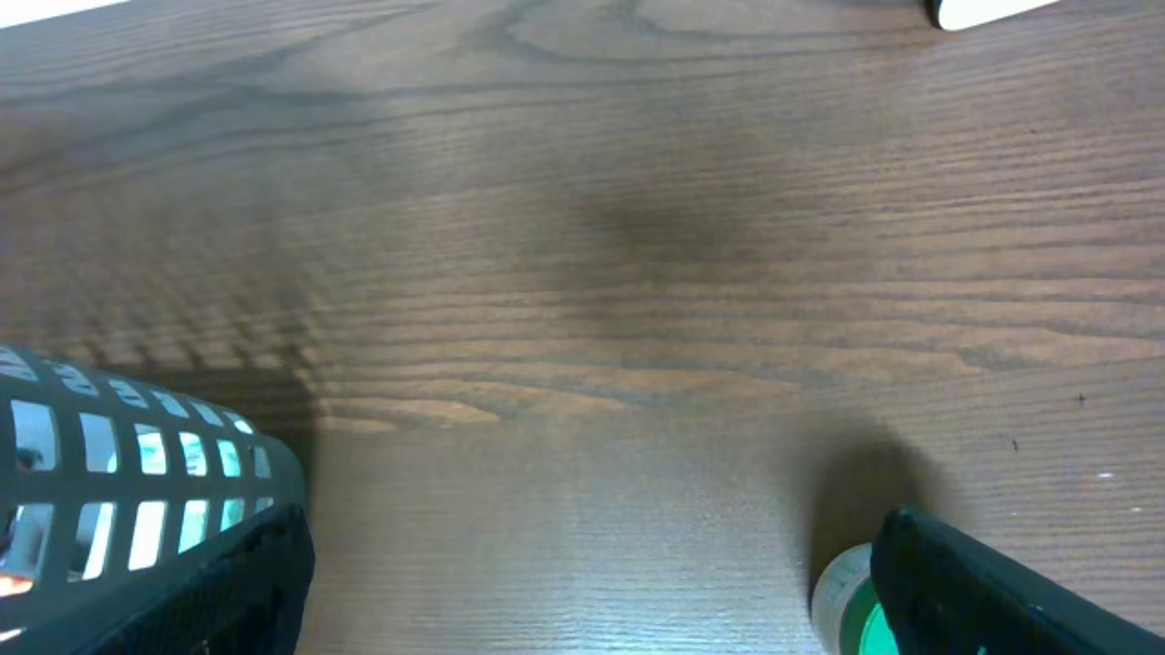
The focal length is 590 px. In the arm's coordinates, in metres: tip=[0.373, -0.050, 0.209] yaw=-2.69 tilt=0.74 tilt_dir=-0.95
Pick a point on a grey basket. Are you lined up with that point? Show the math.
Grey basket: pixel (142, 473)
Going straight down, the gripper lands at: (648, 507)
Offset right in the picture ~ -0.177 m
Offset up in the picture ~ 0.011 m
Picture right, in the arm's axes = (cos(yaw), sin(yaw)) = (cos(-2.69), sin(-2.69)) = (-0.900, -0.436)
Picture up, in the arm's axes = (-sin(yaw), cos(yaw)) = (0.436, -0.900)
Move = offset right * picture right + offset up * picture up = -0.177 * (-0.900, -0.436) + 0.011 * (0.436, -0.900) = (0.164, 0.067) m
Goal = tip + move = (0.373, -0.050) + (0.164, 0.067) = (0.537, 0.017) m
Length of the move = sqrt(0.164**2 + 0.067**2) = 0.177 m
Lined up (within 0.02 m)? 0.177 >= 0.02, so no
